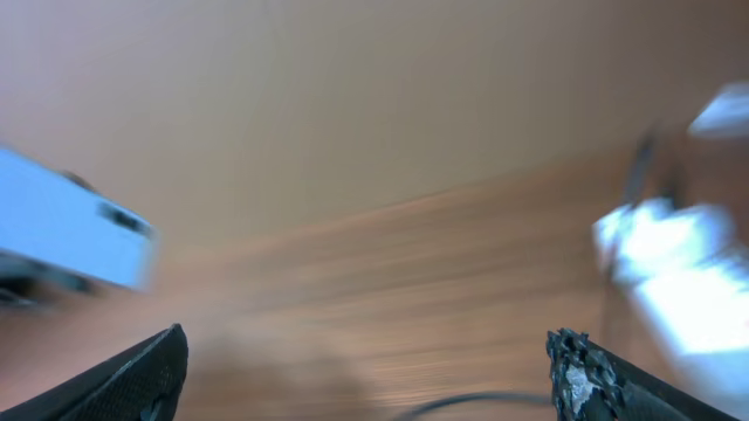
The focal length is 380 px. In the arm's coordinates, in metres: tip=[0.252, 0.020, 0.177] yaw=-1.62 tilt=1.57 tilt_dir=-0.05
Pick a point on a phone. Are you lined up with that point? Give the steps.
Phone: at (68, 229)
Going straight down, the gripper lands: below the image
Offset right in the image ≈ -0.242 m
Offset up in the image ≈ 0.184 m
Image right, in the arm's axes = (cos(yaw), sin(yaw)) = (cos(-1.62), sin(-1.62)) = (-0.049, -0.999)
Image up, in the arm's axes = (-sin(yaw), cos(yaw)) = (0.999, -0.049)
Move = offset right × image right + offset up × image up = -0.242 × (-0.049, -0.999) + 0.184 × (0.999, -0.049) = (0.196, 0.233) m
Target = tip + move = (0.252, 0.020) + (0.196, 0.233) = (0.448, 0.253) m
Distance to move = √(0.196² + 0.233²) = 0.304 m
Lined up (within 0.02 m)? 0.304 ≥ 0.02, so no
